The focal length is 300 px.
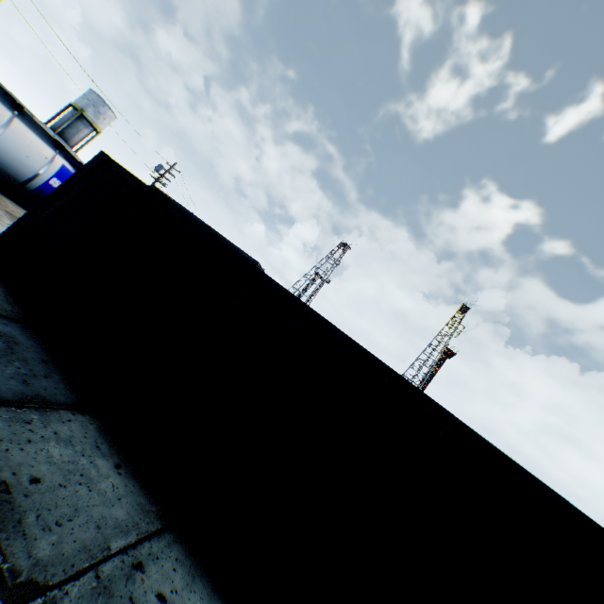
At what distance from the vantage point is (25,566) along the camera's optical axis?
2.08 metres

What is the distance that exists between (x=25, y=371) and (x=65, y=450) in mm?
1341

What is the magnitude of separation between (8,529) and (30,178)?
14175mm

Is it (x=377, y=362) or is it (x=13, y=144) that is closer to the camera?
(x=377, y=362)

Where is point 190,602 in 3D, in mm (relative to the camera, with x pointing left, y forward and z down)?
(1028, 2777, 2764)

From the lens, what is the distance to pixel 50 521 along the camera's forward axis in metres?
2.46

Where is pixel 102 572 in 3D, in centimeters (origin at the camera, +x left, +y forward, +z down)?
(160, 242, 217)

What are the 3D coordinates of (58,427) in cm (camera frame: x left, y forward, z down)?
(275, 342, 142)

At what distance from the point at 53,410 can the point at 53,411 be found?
38 millimetres

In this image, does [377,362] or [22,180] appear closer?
[377,362]

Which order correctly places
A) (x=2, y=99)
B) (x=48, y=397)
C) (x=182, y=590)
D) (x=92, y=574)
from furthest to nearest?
1. (x=2, y=99)
2. (x=48, y=397)
3. (x=182, y=590)
4. (x=92, y=574)

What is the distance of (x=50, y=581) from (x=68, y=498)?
2.49 feet

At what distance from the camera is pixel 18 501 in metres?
2.41

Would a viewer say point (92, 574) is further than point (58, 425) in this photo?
No

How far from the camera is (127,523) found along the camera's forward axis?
3008 millimetres

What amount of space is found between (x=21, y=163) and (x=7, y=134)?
3.28ft

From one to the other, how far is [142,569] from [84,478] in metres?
1.07

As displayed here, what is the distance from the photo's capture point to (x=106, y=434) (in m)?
3.93

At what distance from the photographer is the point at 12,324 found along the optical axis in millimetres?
4492

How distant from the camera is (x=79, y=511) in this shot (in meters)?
2.73

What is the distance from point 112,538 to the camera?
2.75m

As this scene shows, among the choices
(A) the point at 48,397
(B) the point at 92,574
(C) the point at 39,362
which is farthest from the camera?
(C) the point at 39,362

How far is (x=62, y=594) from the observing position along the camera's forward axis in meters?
2.10
